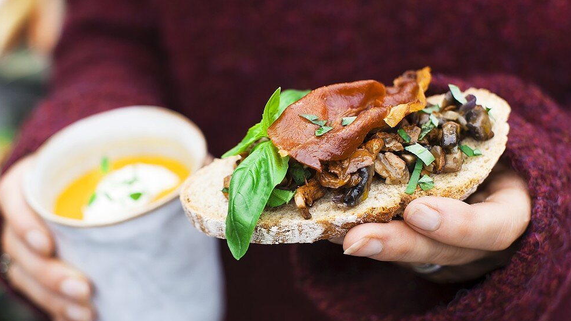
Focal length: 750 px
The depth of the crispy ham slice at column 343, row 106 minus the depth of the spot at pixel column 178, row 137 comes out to -0.072 meters.
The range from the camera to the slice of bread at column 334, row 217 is 0.342 meters.
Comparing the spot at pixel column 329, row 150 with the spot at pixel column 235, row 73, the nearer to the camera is the spot at pixel column 329, row 150.
